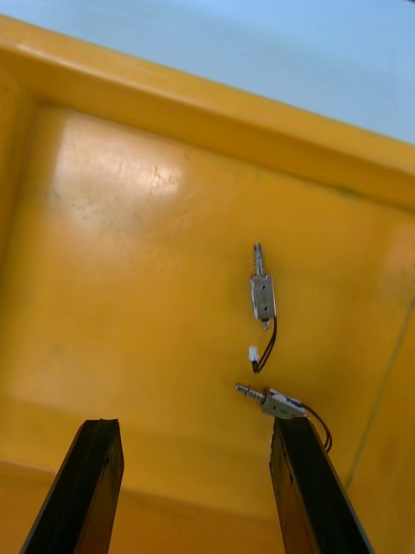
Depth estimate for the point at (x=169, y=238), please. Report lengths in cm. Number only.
24.8
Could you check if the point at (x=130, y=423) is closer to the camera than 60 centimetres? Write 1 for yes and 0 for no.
1
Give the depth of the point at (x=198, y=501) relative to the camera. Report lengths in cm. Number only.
27.1
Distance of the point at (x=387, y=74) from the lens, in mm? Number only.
241
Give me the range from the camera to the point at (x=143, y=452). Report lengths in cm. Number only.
26.5
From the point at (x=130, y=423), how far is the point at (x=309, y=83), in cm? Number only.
28.6
